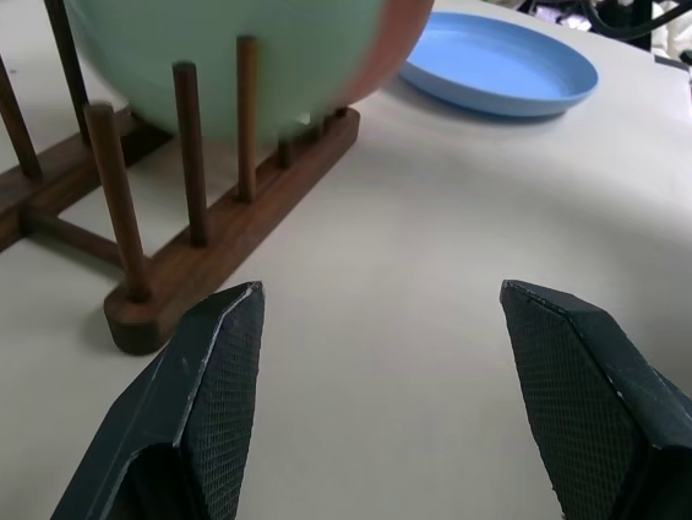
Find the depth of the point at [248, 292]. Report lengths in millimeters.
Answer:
92
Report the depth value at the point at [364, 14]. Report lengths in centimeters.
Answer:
18.7
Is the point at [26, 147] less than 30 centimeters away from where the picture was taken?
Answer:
Yep.
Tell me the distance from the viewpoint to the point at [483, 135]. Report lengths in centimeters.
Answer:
35.2
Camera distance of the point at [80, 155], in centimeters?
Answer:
24.1
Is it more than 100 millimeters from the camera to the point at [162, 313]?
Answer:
Yep.
